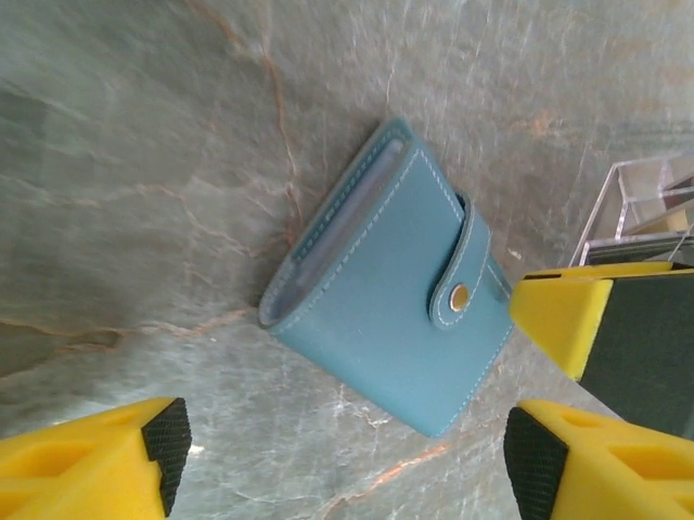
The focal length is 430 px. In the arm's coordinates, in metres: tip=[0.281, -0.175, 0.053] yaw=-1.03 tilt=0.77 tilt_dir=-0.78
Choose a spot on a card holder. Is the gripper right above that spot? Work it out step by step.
Card holder: at (388, 293)
Where the gripper would land: (245, 350)
Offset right in the image ≈ 0.040 m
Offset up in the image ≈ 0.013 m
Image right, in the arm's axes = (cos(yaw), sin(yaw)) = (cos(-1.03), sin(-1.03)) = (0.515, -0.857)
Image up, in the arm's axes = (-sin(yaw), cos(yaw)) = (0.857, 0.515)
Move = offset right × image right + offset up × image up = 0.040 × (0.515, -0.857) + 0.013 × (0.857, 0.515) = (0.032, -0.028) m
New position = tip + move = (0.281, -0.175) + (0.032, -0.028) = (0.313, -0.203) m
Distance to move = √(0.032² + (-0.028)²) = 0.043 m
Lined up (within 0.02 m)? 0.043 ≥ 0.02, so no
